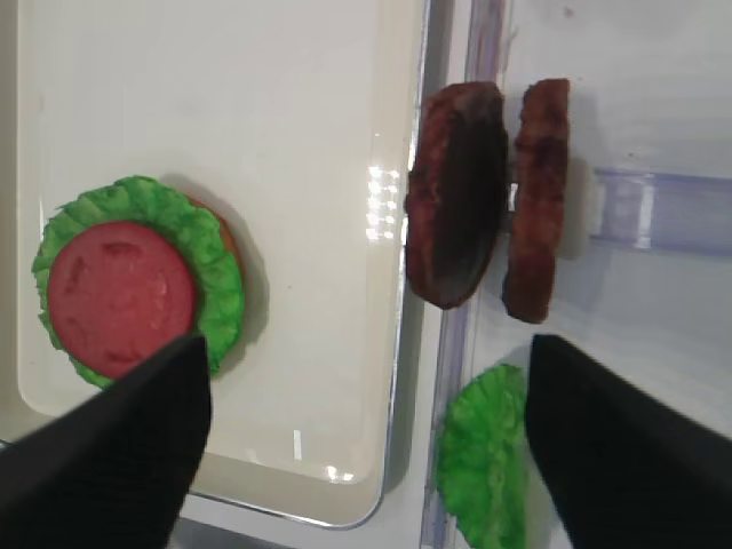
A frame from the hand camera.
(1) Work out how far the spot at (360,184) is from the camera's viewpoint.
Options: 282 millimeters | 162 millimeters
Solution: 282 millimeters
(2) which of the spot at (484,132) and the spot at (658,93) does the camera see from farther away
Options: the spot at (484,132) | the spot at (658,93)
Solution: the spot at (658,93)
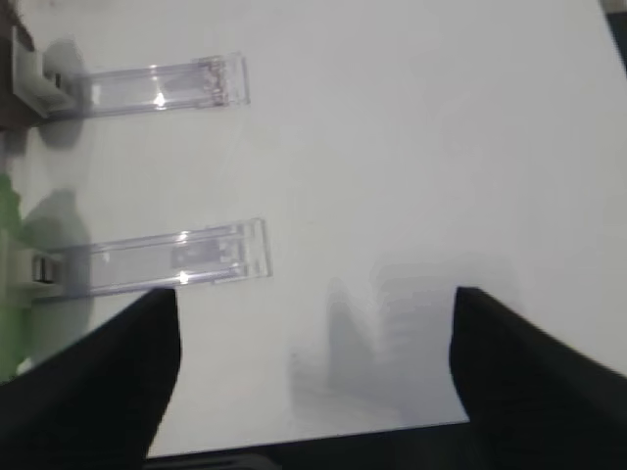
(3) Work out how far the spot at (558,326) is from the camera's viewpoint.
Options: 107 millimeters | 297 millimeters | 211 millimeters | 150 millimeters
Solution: 297 millimeters
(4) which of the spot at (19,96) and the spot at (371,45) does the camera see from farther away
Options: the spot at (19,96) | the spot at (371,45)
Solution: the spot at (371,45)
